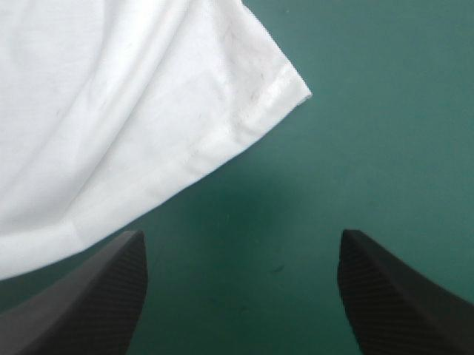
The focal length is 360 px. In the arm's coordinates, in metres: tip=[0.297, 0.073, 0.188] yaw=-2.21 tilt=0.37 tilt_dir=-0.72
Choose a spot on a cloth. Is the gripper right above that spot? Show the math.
Cloth: pixel (130, 96)
Going straight down, the gripper lands at: (232, 212)
Error right in the image ≈ -0.061 m
Error up in the image ≈ 0.069 m
Image right, in the arm's axes = (cos(yaw), sin(yaw)) = (cos(-2.21), sin(-2.21)) = (-0.597, -0.803)
Image up, in the arm's axes = (-sin(yaw), cos(yaw)) = (0.803, -0.597)
Move = error right × image right + error up × image up = -0.061 × (-0.597, -0.803) + 0.069 × (0.803, -0.597) = (0.092, 0.008) m
Target = tip + move = (0.297, 0.073) + (0.092, 0.008) = (0.389, 0.081) m
Distance to move = √(0.092² + 0.008²) = 0.092 m
Lined up (within 0.02 m)? 0.092 ≥ 0.02, so no
